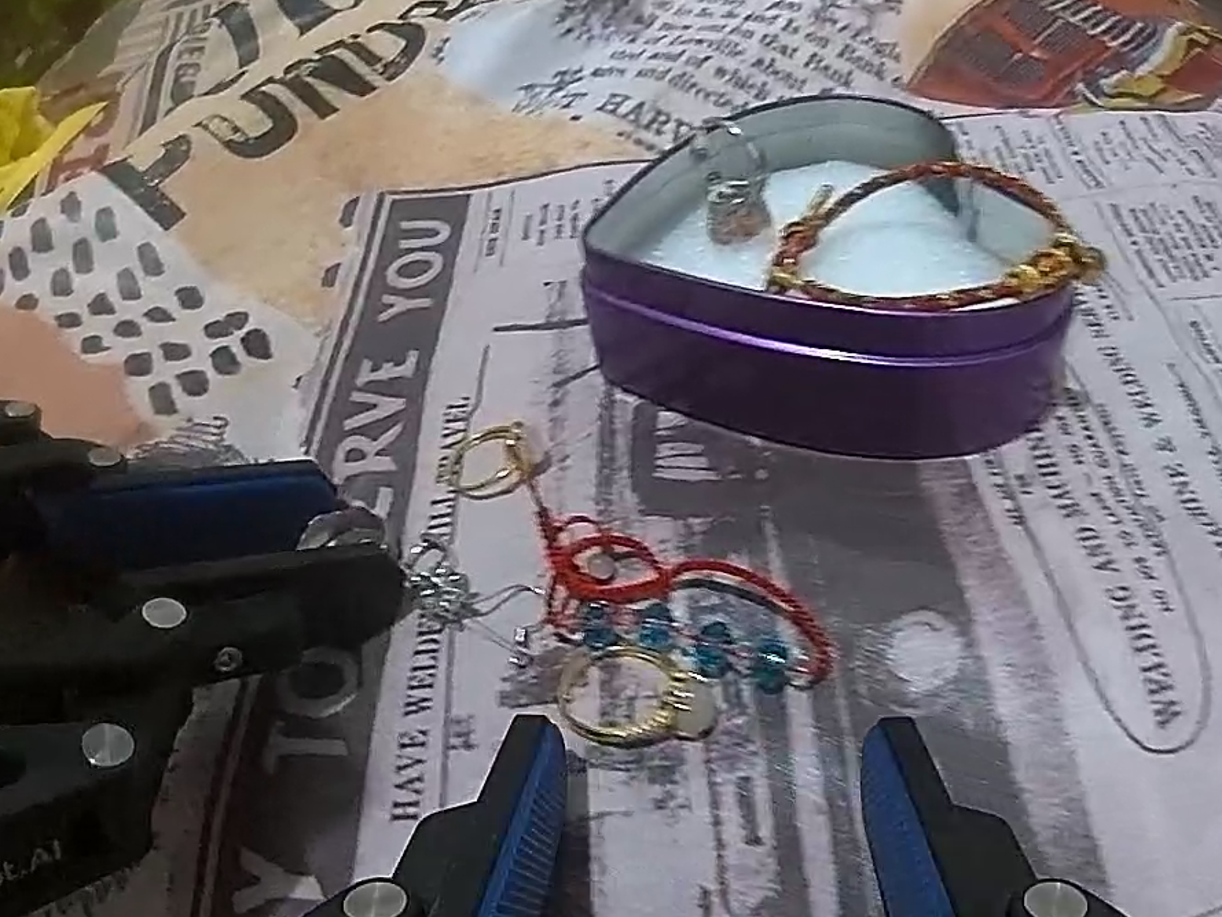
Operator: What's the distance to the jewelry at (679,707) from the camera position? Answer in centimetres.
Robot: It's 13.2 cm away.
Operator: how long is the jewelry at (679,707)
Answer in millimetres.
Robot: About 25 mm, I think.
